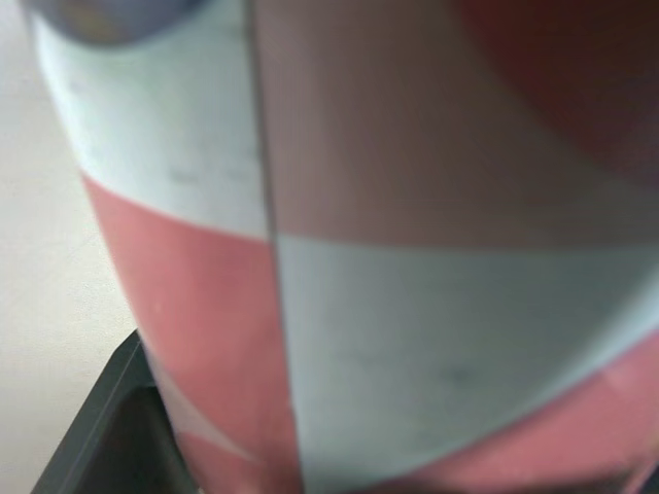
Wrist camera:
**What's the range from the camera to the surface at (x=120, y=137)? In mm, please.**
The distance from the camera to the surface at (x=120, y=137) is 68 mm.

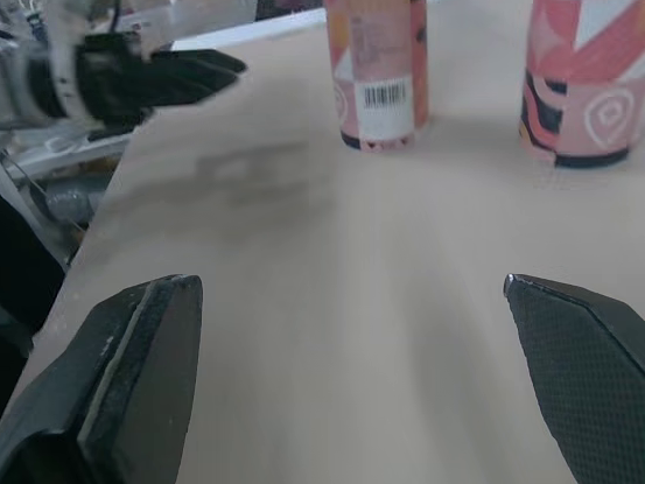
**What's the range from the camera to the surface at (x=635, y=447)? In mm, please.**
The distance from the camera to the surface at (x=635, y=447) is 64 mm.

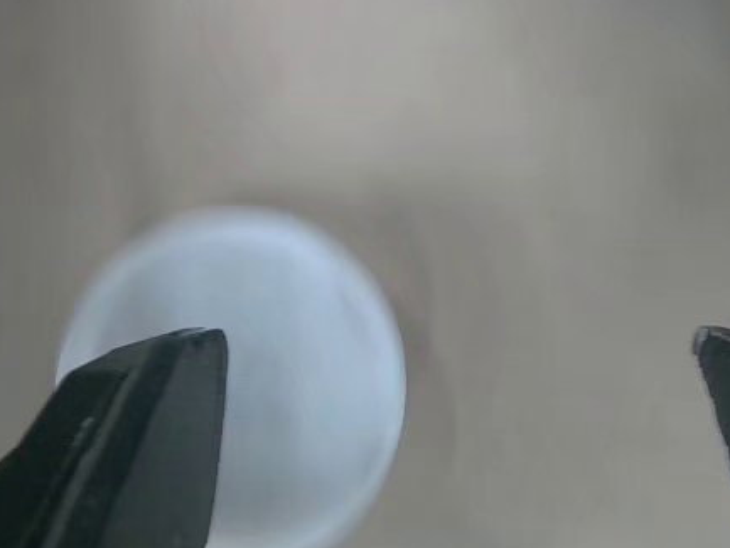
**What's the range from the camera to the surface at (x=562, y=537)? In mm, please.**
The distance from the camera to the surface at (x=562, y=537) is 113 mm.

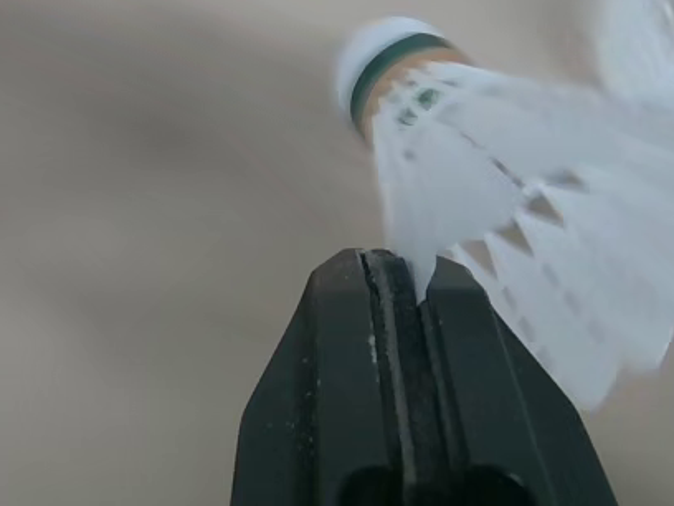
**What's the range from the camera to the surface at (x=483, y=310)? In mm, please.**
The distance from the camera to the surface at (x=483, y=310) is 73 mm.

